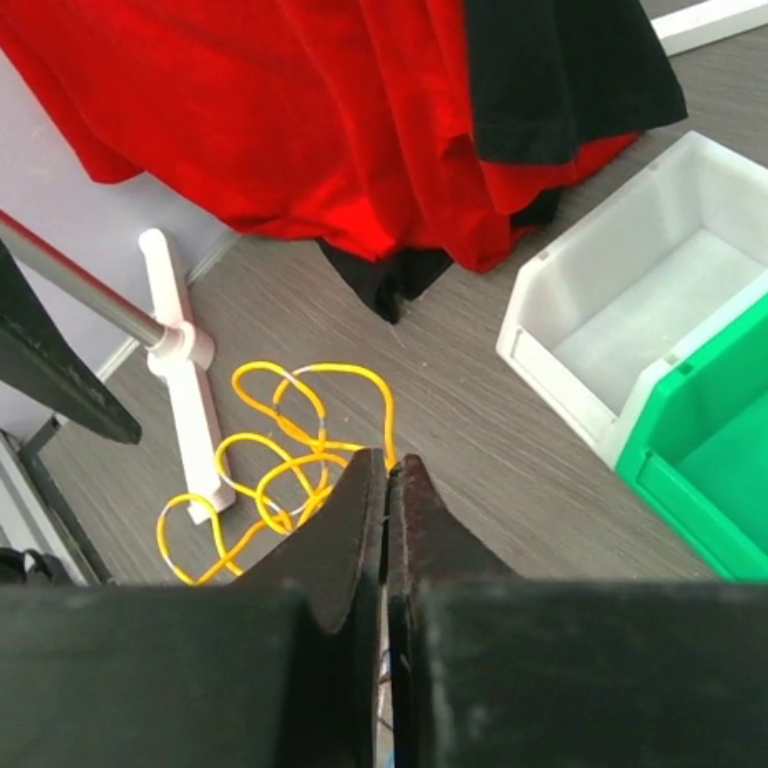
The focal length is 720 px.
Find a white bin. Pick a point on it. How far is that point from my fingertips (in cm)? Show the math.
Where the fingertips would meet: pixel (384, 466), depth ≈ 14.9 cm
White bin: pixel (644, 279), depth ≈ 49.9 cm
Forward = object depth - fingertip depth = 49.9 - 14.9 = 35.0 cm
Right of the fingertips ≈ 17.4 cm
Down from the fingertips ≈ -8.7 cm
Distance = sqrt(forward^2 + right^2 + down^2) = sqrt(35.0^2 + 17.4^2 + (-8.7)^2) = 40.0 cm
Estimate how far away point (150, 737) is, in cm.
3.0
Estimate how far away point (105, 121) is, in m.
0.60
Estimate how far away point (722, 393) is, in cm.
39.4
